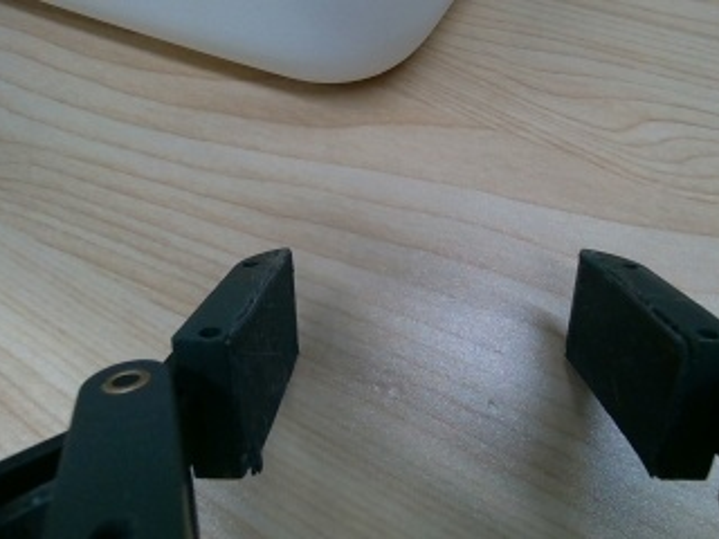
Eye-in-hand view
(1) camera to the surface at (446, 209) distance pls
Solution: The z-distance from the camera to the surface at (446, 209) is 12.3 centimeters.
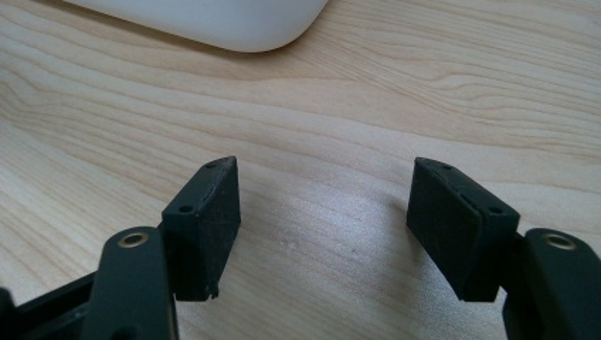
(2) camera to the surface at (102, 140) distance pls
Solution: The z-distance from the camera to the surface at (102, 140) is 12.2 centimeters.
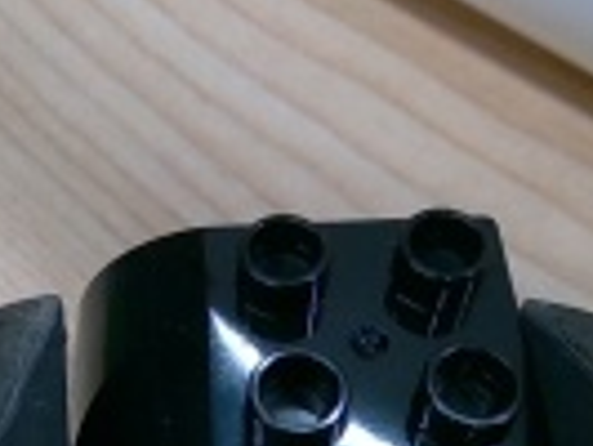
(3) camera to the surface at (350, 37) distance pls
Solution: The z-distance from the camera to the surface at (350, 37) is 15.8 centimeters.
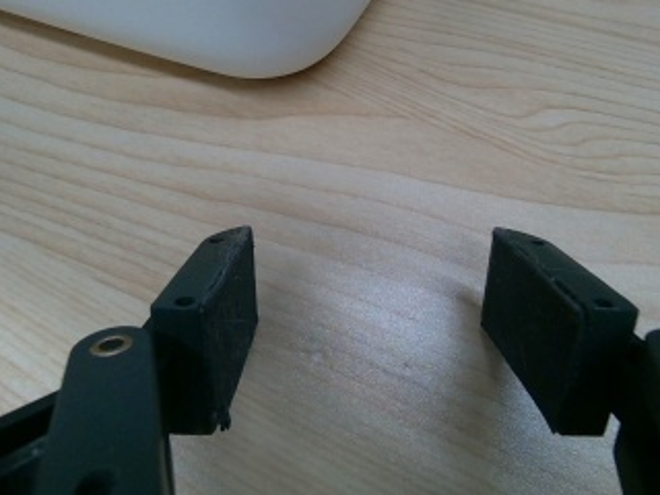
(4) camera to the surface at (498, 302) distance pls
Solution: The z-distance from the camera to the surface at (498, 302) is 9.0 centimeters.
